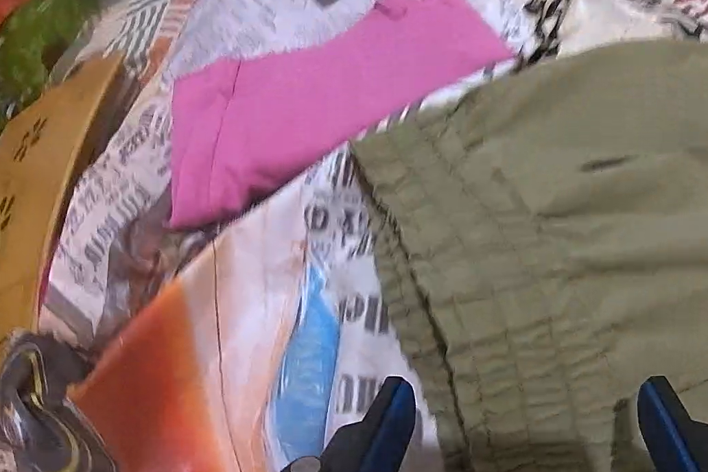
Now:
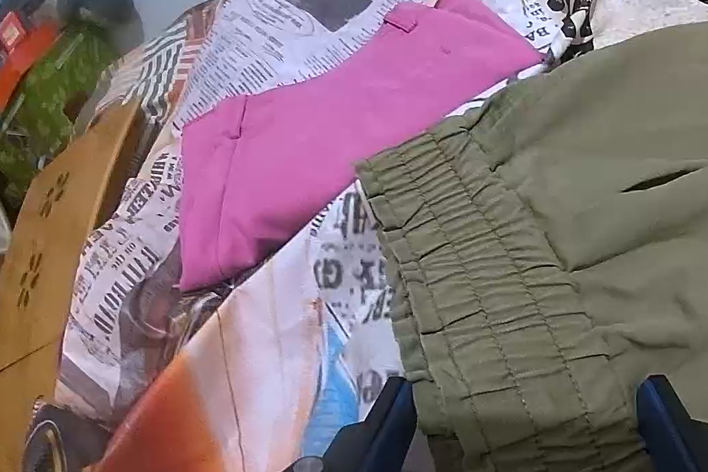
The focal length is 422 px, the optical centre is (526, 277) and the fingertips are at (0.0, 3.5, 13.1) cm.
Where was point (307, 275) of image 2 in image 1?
[298, 218]
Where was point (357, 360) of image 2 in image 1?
[340, 288]
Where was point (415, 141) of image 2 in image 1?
[400, 120]
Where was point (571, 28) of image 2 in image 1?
[542, 32]
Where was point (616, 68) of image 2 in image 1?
[574, 71]
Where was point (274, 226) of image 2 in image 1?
[265, 176]
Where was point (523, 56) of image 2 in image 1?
[498, 53]
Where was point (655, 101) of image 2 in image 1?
[602, 100]
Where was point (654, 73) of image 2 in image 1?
[610, 78]
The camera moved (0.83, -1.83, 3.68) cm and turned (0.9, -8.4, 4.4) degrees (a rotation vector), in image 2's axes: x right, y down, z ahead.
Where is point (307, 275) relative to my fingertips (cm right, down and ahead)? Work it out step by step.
Same point in image 1: (298, 218)
Lens distortion: too large to triangulate
Depth by eye ≈ 17.3 cm
Right of the camera ≈ -10.0 cm
Down from the camera ≈ -0.1 cm
Offset = (right, down, depth) − fingertips = (-10.0, -0.1, 17.3) − (0.0, 3.5, 13.1) = (-10.0, -3.6, 4.2) cm
Is that point where the fingertips would close? no
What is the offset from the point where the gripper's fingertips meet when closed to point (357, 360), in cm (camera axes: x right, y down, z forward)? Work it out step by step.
Same point in image 1: (340, 288)
Lens distortion: small
With the camera's turn undone = (340, 288) rotated by (-0.9, 8.4, -4.4) degrees = (411, 305)
Parallax in y = 305 − 360 = -55 px
Pixels from centre = 305 − 277 = 28 px
Depth = (focal length × move down − pixels from centre × move ahead) ÷ parallax = (422 × (-1.83) − 28 × 3.68) ÷ (-55) = (-772.26 − 103.04) ÷ (-55) = -875.3 ÷ (-55) = 15.9 cm
Right of the camera ≈ -6.9 cm
Down from the camera ≈ 3.4 cm
Offset = (right, down, depth) − fingertips = (-6.9, 3.4, 15.9) − (0.0, 3.5, 13.1) = (-6.9, -0.1, 2.8) cm
Is that point where the fingertips would close? no
